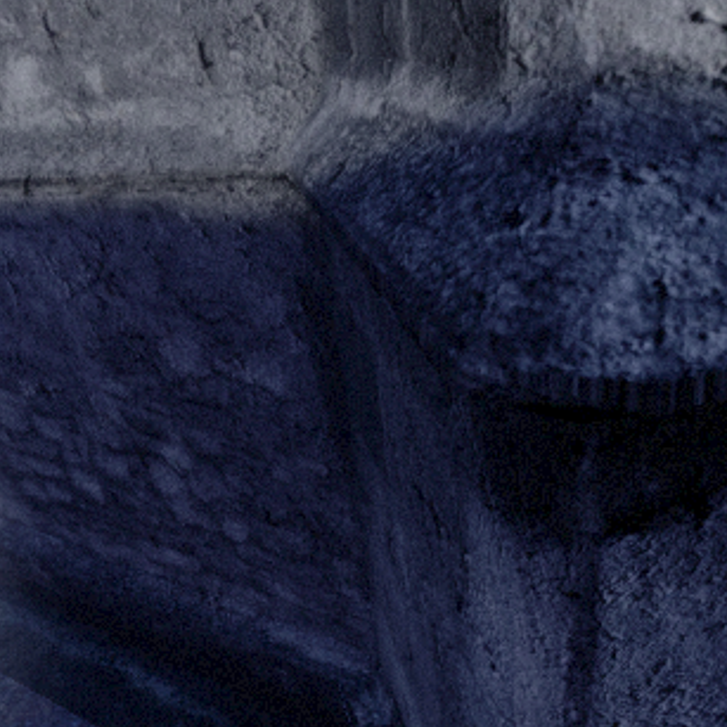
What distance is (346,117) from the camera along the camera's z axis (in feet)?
5.88

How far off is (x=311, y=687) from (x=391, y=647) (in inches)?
36.1

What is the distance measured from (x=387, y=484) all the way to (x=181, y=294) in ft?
3.49

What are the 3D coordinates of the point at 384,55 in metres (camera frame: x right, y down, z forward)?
(0.04, -0.59, 1.62)

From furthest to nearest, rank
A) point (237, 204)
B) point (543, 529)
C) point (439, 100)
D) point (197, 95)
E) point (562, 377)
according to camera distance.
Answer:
1. point (197, 95)
2. point (237, 204)
3. point (439, 100)
4. point (543, 529)
5. point (562, 377)

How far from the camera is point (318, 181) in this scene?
5.59 ft

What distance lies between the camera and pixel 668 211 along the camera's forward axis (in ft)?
2.64

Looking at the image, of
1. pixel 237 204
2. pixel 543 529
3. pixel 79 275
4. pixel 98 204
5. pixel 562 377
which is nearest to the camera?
pixel 562 377

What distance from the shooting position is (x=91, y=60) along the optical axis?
257cm

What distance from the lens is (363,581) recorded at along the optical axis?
2750 mm

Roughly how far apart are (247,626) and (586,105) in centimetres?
295

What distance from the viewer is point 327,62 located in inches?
83.2

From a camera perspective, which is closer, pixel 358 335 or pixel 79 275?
pixel 358 335

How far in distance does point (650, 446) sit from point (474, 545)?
1.20 ft

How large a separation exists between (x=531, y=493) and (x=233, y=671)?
2949 millimetres

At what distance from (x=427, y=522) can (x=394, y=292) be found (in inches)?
23.2

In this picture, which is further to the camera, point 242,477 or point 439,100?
point 242,477

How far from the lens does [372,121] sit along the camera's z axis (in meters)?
1.59

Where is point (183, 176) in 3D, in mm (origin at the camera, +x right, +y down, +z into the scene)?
(-538, -533, 2377)

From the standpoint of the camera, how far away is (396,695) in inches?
99.9

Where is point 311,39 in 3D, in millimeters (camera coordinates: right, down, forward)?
(-136, -808, 2117)

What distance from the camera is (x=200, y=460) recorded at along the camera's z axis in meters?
2.93

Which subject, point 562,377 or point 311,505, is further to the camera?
point 311,505
